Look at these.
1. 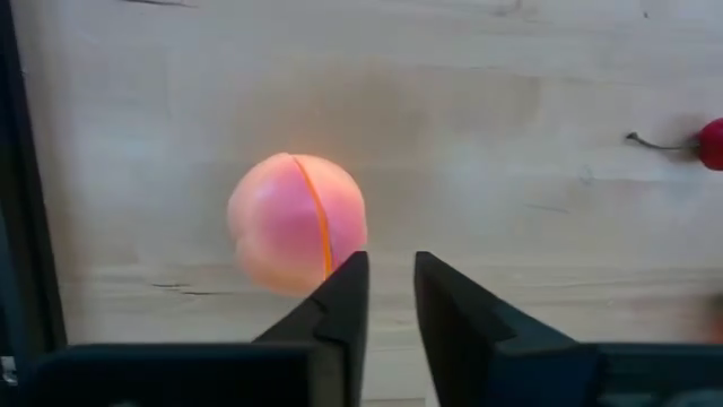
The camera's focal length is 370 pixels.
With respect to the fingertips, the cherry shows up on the right side of the frame.
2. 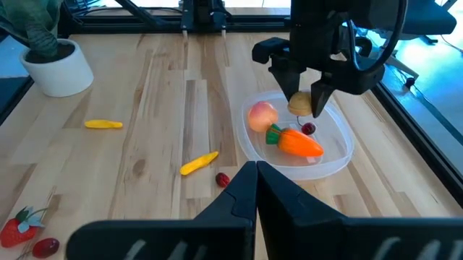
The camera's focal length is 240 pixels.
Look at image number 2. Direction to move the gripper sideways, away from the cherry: right.
